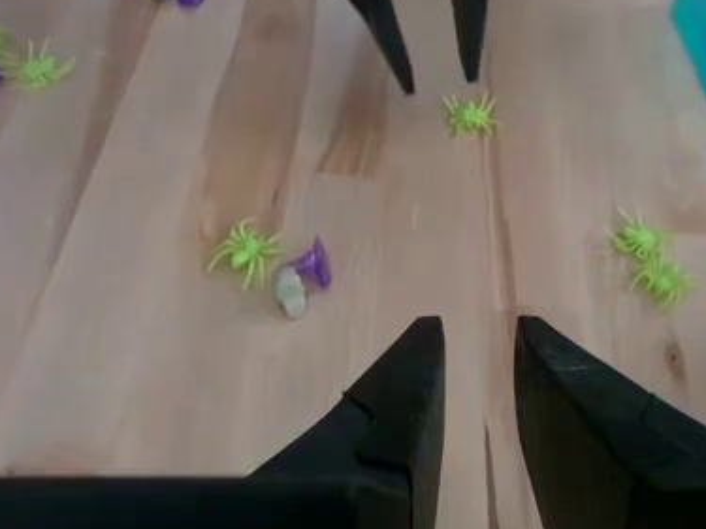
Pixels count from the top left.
* **depth reading for the point at (189, 209) (cm):** 27.9
* **depth reading for the point at (191, 435) (cm):** 22.7
* **depth reading for the point at (405, 358) (cm):** 8.7
* **depth reading for the point at (17, 415) (cm):** 23.1
* **depth reading for the point at (81, 426) (cm):** 22.9
* **depth reading for the point at (55, 371) (cm):** 23.9
* **spatial distance the point at (55, 371) to the point at (405, 358) (cm):** 19.2
* **the point at (66, 334) distance to camera (cm):** 24.7
